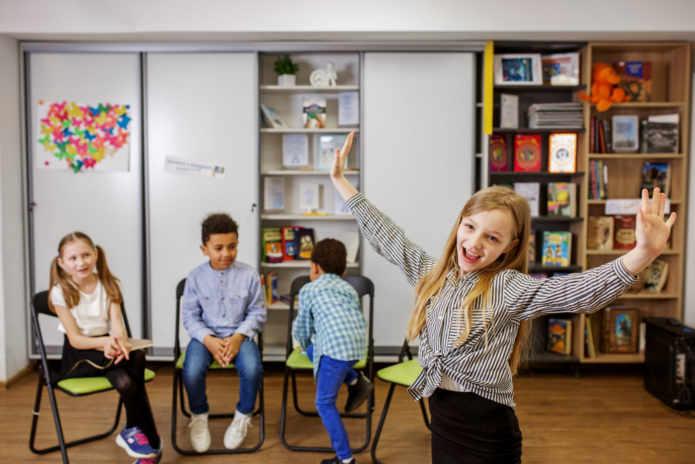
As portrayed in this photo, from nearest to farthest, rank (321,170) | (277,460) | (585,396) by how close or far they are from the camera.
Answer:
(277,460)
(585,396)
(321,170)

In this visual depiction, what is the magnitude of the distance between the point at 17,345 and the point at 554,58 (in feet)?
13.9

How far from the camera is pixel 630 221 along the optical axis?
3.44m

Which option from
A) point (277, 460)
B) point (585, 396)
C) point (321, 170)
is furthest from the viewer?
point (321, 170)

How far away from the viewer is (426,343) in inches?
50.0

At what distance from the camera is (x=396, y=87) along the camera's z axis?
323 cm

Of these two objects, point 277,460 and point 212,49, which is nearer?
point 277,460

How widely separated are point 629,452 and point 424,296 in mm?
1810

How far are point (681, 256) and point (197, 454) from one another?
3336 millimetres

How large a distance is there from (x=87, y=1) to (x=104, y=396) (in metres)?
2.55

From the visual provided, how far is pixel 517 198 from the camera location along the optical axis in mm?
1187

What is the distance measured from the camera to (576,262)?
11.1 ft

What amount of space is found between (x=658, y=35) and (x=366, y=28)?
1.92 m

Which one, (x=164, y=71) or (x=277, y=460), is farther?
(x=164, y=71)

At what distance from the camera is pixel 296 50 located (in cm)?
322

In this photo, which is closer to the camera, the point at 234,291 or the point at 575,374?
the point at 234,291

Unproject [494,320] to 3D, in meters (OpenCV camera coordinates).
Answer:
(0.36, 0.22, 1.14)

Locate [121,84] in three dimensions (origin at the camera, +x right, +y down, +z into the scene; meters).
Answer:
(-1.58, -1.03, 3.24)

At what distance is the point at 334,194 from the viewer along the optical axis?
3611 millimetres

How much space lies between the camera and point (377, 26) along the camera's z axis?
9.80 feet

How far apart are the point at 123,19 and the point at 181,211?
1.30m

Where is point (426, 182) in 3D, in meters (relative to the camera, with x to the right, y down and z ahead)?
(0.56, -0.35, 3.28)

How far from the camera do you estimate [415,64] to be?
10.5ft
